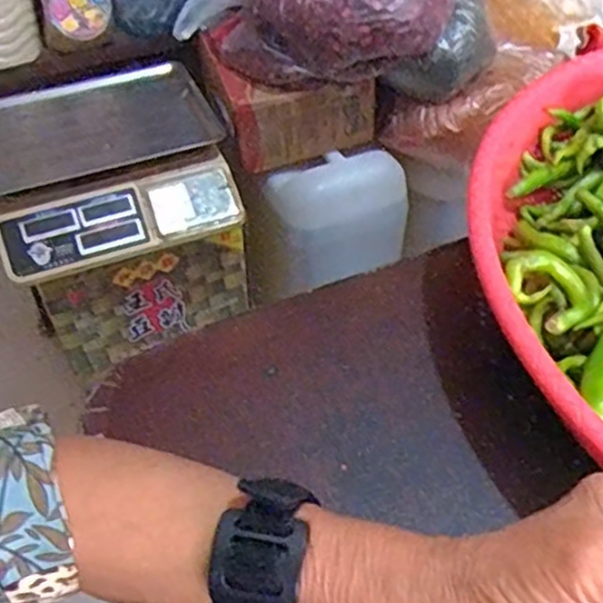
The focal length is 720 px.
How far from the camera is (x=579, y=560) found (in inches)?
8.63

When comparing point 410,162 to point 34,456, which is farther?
point 410,162

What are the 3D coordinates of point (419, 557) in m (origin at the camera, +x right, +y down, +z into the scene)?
(0.042, 0.092, 0.257)

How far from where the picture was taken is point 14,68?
107.1cm

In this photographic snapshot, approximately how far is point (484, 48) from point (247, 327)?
756 mm

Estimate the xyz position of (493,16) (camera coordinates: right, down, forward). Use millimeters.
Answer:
(275, -408, 1044)

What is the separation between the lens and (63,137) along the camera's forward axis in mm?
1028

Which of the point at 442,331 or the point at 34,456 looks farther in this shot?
the point at 442,331

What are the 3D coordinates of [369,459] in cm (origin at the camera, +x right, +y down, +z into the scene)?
(3.6, 8.5, 38.6)

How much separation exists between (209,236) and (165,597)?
2.464 ft

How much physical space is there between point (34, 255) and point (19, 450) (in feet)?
2.132

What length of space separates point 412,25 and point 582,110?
46.3 cm

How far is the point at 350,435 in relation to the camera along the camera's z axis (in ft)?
1.297

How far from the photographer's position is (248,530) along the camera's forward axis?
0.902 feet

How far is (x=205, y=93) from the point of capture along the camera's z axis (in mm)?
1050

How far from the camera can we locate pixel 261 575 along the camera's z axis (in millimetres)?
269

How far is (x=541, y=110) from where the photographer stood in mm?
516

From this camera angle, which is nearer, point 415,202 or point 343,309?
point 343,309

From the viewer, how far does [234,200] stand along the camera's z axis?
0.981 m

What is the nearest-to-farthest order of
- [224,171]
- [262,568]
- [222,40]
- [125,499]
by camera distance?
[262,568], [125,499], [224,171], [222,40]

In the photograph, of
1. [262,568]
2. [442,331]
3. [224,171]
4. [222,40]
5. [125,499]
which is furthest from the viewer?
[222,40]

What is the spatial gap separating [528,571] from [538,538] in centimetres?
1.2

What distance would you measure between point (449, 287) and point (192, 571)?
241mm
